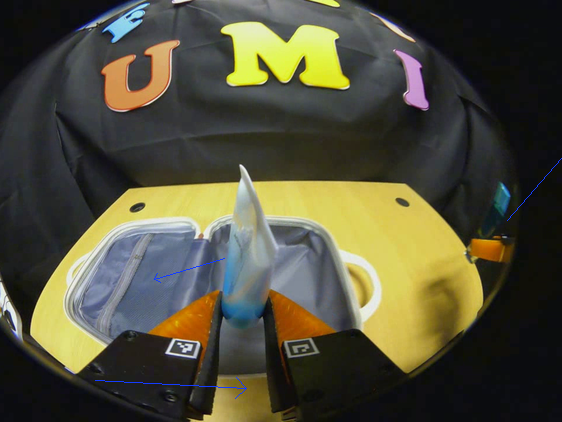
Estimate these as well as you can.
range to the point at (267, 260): 3.6 inches.
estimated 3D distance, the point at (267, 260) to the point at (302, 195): 16.9 inches.
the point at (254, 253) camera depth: 3.6 inches.
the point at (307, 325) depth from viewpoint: 3.4 inches.
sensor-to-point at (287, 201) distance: 19.0 inches.
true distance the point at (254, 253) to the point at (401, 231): 18.0 inches.
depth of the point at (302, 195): 20.0 inches.
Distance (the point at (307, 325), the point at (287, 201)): 16.1 inches.
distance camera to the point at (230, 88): 14.2 inches.
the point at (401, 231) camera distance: 16.0 inches.
